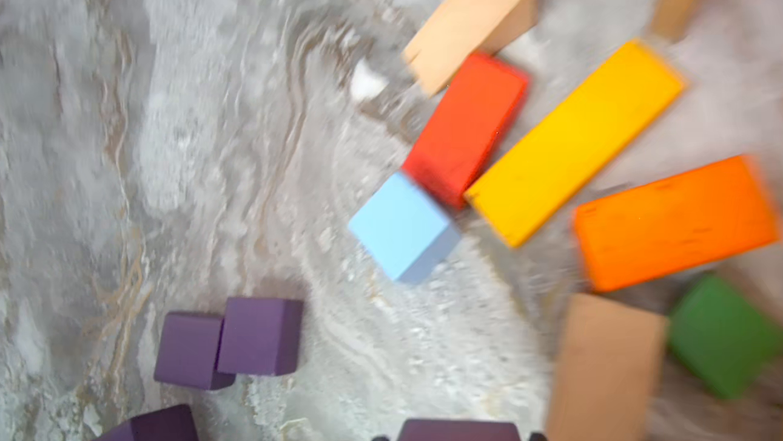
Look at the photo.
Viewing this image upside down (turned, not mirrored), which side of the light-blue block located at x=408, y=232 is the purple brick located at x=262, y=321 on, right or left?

Right

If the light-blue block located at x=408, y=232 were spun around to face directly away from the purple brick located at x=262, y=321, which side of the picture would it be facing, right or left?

Right

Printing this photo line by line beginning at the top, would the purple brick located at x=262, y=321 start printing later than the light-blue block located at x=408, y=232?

Yes

